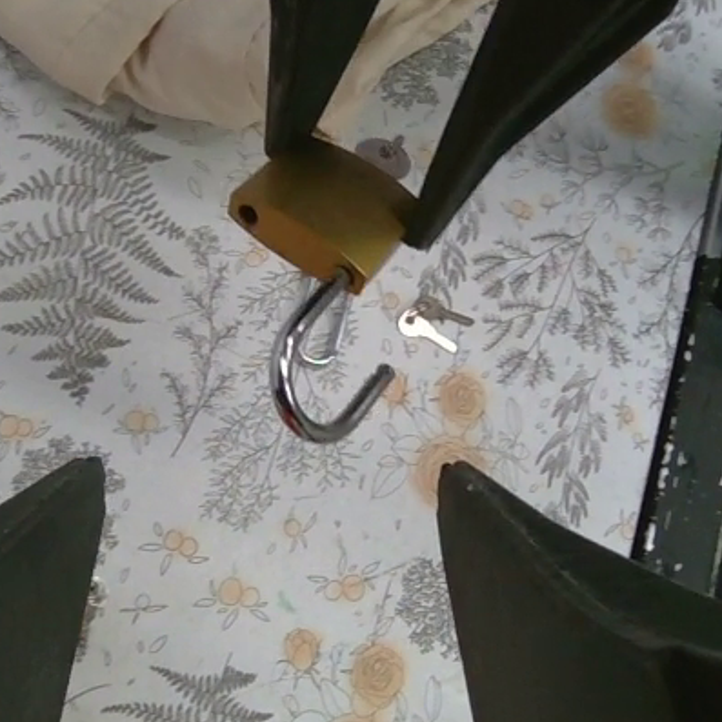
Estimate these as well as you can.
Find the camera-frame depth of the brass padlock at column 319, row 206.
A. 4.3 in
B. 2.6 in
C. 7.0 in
C

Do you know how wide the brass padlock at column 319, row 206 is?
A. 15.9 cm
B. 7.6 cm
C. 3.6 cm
C

